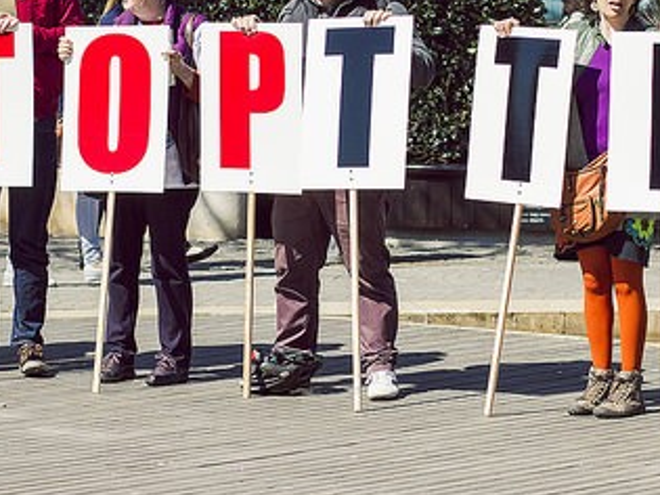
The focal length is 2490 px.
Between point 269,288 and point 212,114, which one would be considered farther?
point 269,288

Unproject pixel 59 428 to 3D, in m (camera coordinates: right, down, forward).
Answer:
(-0.98, 0.66, 9.08)

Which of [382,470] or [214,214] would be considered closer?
[382,470]

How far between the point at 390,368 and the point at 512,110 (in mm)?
1136

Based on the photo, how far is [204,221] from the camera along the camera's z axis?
15729 mm

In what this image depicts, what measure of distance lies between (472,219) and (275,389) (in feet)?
21.3

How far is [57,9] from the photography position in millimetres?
10408

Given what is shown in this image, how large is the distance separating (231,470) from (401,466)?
572 millimetres

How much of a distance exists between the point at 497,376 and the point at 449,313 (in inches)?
98.2

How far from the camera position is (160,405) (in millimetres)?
9630

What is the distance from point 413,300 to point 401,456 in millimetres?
4323

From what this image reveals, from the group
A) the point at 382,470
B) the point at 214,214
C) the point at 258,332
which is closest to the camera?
the point at 382,470

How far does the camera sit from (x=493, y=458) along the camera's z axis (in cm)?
848

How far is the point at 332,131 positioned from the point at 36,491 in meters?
2.47

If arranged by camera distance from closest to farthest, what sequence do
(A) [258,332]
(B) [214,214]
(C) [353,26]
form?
(C) [353,26] < (A) [258,332] < (B) [214,214]

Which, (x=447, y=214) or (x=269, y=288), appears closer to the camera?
(x=269, y=288)

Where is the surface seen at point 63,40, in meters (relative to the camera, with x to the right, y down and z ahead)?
(-1.08, -0.84, 10.11)

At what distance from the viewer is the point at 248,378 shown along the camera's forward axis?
984 centimetres

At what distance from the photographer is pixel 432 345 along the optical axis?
37.7ft

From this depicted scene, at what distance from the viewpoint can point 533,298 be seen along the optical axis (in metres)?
12.9

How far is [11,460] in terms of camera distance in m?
8.41

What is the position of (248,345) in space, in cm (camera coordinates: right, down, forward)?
(-32, 38, 978)

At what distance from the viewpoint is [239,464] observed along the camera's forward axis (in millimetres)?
8307
